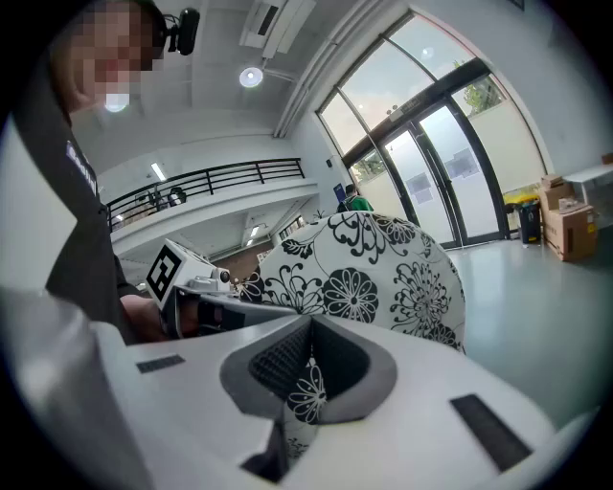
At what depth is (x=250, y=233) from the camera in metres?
4.94

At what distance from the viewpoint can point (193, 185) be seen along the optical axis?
2686 mm

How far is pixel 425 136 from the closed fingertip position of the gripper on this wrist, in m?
3.09

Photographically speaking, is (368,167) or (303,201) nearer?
(368,167)

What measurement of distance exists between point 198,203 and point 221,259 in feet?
14.51

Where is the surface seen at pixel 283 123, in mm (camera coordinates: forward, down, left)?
(3510, -3530, 784)

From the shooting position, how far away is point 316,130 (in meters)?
3.19

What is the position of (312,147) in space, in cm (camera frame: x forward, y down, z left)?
(350.7, -260.2, -5.7)

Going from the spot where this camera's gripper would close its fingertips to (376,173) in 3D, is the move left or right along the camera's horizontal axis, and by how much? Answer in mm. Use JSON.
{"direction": "right", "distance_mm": 1415}

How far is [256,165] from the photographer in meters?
3.40

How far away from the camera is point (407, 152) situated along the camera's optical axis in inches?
81.71

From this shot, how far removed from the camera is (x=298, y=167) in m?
4.00

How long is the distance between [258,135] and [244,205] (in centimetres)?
255.9

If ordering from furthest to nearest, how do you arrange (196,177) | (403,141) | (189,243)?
(189,243), (196,177), (403,141)

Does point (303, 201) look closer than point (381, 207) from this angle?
No

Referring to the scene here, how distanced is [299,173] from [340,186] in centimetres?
143.5

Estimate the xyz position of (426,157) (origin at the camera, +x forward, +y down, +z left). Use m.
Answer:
(1.834, -1.457, -1.960)

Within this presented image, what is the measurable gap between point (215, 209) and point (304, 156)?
9.306 feet

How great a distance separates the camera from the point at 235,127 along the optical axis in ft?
10.49

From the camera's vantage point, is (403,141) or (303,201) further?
(303,201)

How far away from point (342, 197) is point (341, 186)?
274mm

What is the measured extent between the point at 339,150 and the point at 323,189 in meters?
1.07

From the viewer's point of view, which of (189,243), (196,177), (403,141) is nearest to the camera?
(403,141)

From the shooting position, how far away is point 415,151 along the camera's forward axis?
1.96 m

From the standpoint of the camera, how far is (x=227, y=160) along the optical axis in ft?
10.19

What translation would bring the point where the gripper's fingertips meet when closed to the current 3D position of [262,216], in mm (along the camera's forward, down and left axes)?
(4598, -959, 1604)
